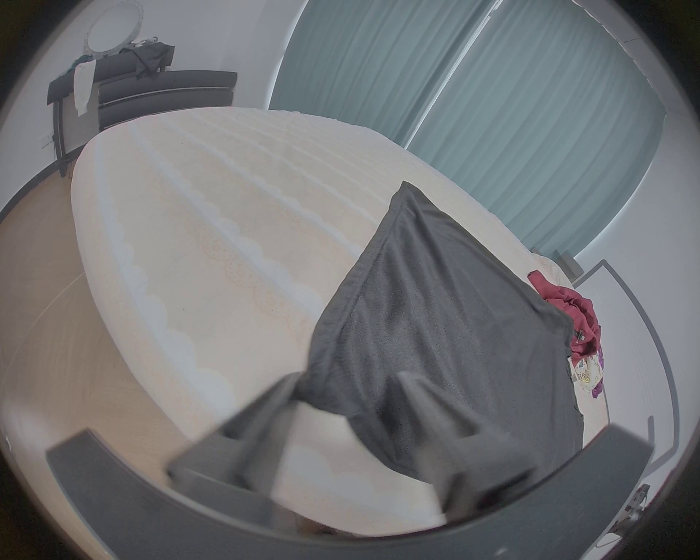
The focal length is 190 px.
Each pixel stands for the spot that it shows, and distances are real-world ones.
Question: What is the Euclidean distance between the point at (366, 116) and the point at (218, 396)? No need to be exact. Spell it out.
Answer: One hundred ninety-six centimetres.

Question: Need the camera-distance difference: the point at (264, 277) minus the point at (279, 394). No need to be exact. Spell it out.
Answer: Four centimetres.

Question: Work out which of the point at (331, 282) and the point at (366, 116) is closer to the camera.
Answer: The point at (331, 282).

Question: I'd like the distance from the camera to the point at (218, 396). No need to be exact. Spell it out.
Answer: Seven centimetres.

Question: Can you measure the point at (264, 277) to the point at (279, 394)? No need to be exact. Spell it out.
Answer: Eight centimetres.

